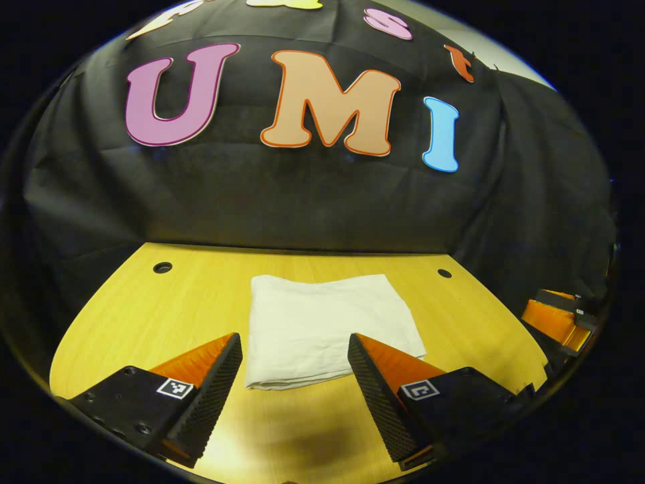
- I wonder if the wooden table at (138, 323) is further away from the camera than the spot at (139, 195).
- no
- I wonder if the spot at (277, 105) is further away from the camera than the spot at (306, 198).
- no
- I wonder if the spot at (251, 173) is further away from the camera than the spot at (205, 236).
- no
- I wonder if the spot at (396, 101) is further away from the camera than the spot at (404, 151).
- no
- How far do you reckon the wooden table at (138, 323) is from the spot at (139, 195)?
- 34.9 centimeters
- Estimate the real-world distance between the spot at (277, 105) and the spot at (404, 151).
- 30.7 centimeters
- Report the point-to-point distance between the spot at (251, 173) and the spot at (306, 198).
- 13.7 centimeters
